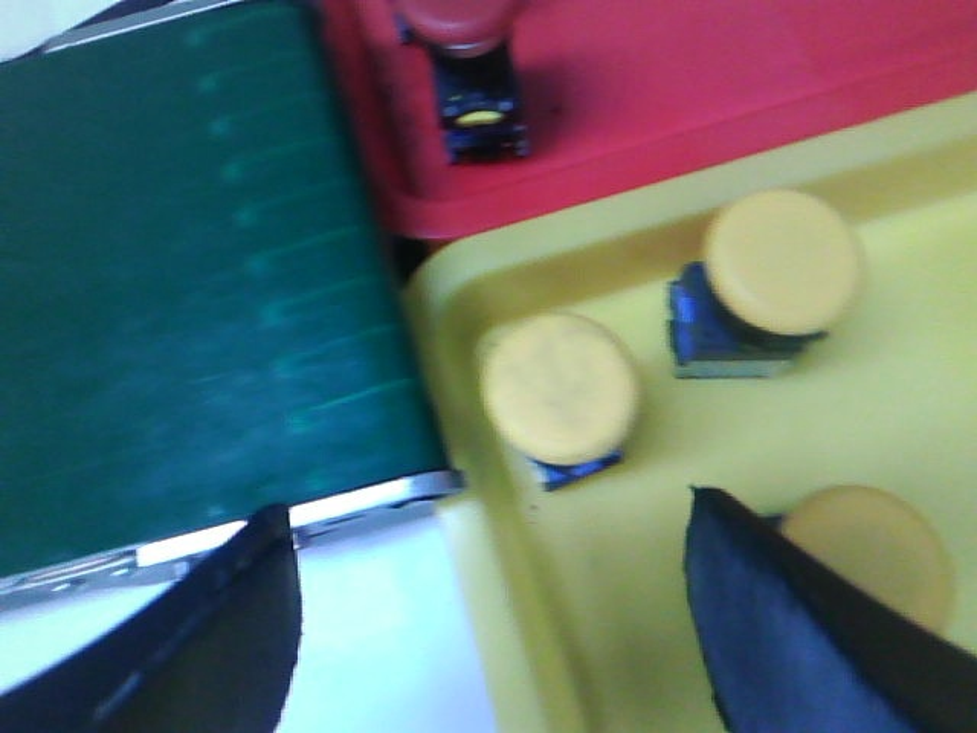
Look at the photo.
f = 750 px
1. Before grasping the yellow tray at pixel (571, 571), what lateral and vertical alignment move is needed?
26 mm right and 83 mm down.
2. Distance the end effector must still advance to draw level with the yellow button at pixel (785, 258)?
Roughly 87 mm.
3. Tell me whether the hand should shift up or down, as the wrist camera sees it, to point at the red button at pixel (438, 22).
Up.
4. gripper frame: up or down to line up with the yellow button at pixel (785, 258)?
Up.
